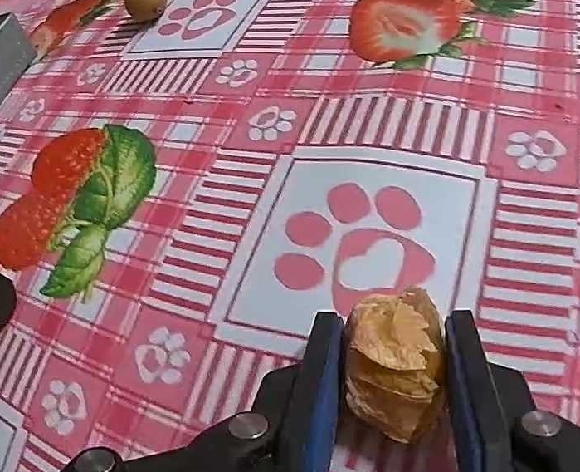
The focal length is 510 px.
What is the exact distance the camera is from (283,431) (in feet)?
0.275

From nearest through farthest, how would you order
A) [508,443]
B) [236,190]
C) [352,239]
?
[508,443] → [352,239] → [236,190]

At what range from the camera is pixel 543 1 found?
19.0 cm

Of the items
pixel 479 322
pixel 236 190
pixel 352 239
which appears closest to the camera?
pixel 479 322

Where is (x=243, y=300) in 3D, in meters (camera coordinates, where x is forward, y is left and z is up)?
(0.152, 0.014, -0.019)

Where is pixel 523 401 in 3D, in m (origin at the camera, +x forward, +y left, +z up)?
(0.083, -0.042, -0.031)

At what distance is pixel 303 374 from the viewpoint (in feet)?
0.325

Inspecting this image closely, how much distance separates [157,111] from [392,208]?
119mm

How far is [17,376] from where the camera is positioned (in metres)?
0.163

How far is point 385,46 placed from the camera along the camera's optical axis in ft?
0.648

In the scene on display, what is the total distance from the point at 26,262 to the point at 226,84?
11.4cm

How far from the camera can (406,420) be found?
0.349 ft

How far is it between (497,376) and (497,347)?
0.034m

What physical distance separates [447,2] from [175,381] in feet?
0.622

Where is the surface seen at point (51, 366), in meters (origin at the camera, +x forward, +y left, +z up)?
(0.160, 0.085, -0.045)

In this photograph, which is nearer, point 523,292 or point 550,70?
point 523,292

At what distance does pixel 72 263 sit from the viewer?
18.2cm

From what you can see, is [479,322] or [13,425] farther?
[13,425]

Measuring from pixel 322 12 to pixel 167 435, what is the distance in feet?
0.627

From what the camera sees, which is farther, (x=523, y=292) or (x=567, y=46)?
(x=567, y=46)

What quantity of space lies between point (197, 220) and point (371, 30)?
4.37 inches

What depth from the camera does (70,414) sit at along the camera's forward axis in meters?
0.148

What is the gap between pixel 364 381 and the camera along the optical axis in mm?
106
